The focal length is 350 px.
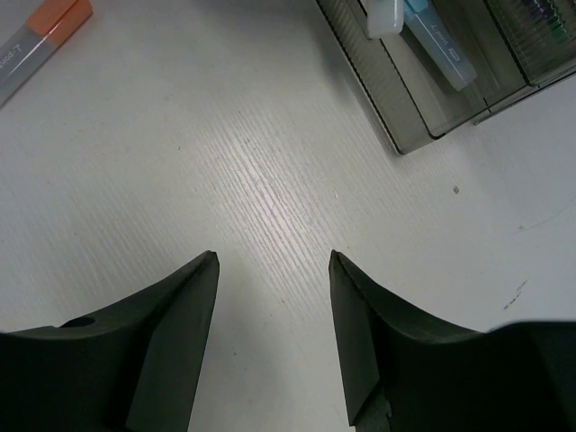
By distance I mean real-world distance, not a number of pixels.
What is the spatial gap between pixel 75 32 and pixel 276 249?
22.5 centimetres

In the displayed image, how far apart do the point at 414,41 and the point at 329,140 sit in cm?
12.7

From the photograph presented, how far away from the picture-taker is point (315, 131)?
0.958 feet

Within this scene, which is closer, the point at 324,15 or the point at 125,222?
the point at 125,222

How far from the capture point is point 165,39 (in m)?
0.277

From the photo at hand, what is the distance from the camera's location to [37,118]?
0.834 ft

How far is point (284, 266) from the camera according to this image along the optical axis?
27.7 centimetres

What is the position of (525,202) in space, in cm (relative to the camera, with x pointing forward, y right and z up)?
(32.3, 21.9, 1.7)

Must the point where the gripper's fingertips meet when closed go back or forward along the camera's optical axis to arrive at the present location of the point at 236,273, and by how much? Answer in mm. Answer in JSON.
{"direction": "forward", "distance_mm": 120}

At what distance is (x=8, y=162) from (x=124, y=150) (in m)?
0.079

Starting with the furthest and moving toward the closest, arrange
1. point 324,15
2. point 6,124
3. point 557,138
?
point 557,138
point 324,15
point 6,124

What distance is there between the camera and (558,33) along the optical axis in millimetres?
232

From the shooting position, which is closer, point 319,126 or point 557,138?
point 319,126

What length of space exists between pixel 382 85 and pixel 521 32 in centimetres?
10.2

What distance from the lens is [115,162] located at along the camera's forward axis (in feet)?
0.857

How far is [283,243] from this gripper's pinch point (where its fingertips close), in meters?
0.129

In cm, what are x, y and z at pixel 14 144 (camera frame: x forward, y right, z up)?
(25.0, -19.6, 5.5)

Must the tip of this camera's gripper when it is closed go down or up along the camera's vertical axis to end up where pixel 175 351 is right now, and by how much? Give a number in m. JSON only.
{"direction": "down", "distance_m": 0.018}

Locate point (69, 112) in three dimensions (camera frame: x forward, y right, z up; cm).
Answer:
(25.9, -16.2, 8.1)

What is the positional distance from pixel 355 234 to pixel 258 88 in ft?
0.470

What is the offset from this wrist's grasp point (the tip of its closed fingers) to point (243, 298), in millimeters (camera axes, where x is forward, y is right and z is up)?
(119, -28, -42)

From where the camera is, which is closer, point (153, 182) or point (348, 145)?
point (153, 182)

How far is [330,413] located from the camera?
0.273 m

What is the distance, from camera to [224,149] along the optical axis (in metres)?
0.277

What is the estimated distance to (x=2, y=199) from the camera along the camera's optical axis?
0.245 m

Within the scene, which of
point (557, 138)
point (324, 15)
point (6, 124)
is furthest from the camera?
point (557, 138)

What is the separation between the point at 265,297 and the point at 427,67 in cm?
25.0
